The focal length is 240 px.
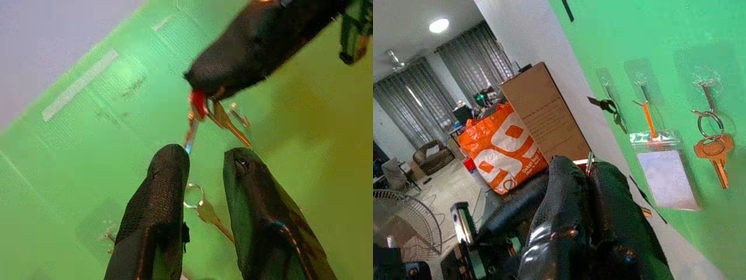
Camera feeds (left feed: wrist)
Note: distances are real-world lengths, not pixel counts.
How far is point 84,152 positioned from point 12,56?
0.416ft

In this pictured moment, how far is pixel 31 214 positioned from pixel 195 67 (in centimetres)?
22.0

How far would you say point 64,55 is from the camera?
24.0 cm

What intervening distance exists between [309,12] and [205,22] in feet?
0.530

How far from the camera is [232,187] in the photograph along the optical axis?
82 mm

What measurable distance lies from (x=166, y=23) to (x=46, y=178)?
19.3 cm

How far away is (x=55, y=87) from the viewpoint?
9.31 inches

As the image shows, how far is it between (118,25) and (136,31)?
2.1 cm

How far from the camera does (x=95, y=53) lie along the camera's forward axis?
0.238 m

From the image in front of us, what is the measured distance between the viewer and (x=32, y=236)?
0.227m

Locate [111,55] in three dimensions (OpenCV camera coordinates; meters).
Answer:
(-0.077, -0.088, 0.237)

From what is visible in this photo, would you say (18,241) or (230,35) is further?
(18,241)

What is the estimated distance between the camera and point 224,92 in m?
0.115

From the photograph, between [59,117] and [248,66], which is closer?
[248,66]

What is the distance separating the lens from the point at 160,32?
0.777ft

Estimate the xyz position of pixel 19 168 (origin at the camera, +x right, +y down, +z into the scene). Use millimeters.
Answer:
(-165, 24, 231)

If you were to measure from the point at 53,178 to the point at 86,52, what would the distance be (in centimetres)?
12.9

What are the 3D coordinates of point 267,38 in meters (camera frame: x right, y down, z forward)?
(0.033, -0.043, 0.097)

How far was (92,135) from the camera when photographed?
23.1 cm

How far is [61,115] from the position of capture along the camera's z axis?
234 millimetres

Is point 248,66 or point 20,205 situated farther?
point 20,205
